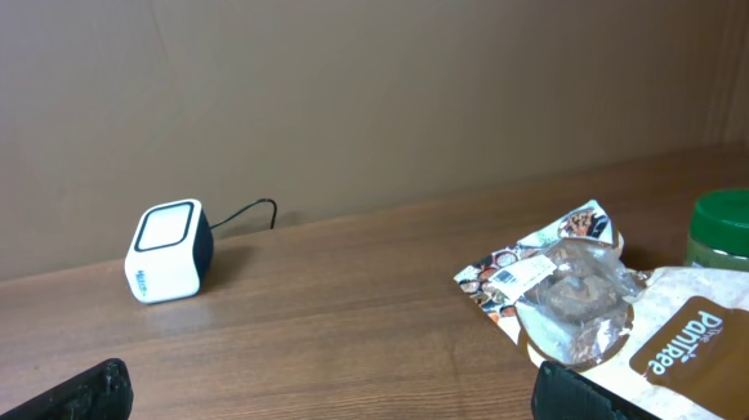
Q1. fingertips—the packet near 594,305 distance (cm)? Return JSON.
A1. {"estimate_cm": 30.1}

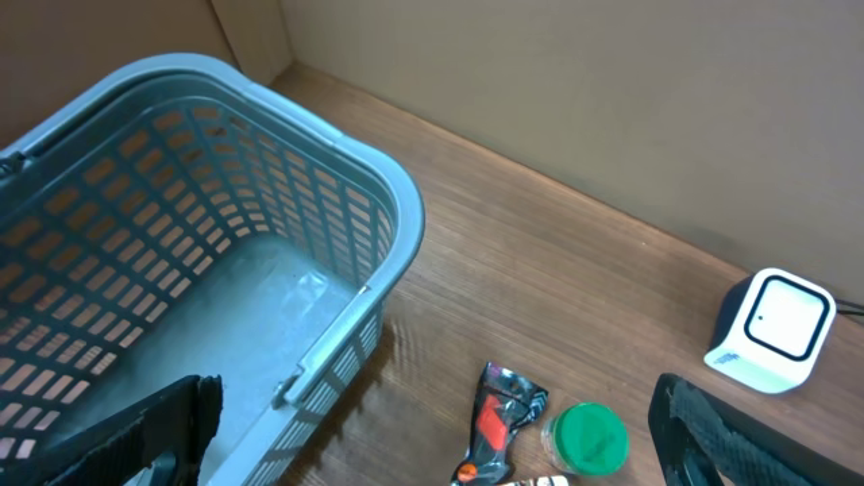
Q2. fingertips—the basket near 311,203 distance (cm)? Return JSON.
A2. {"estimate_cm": 37.9}

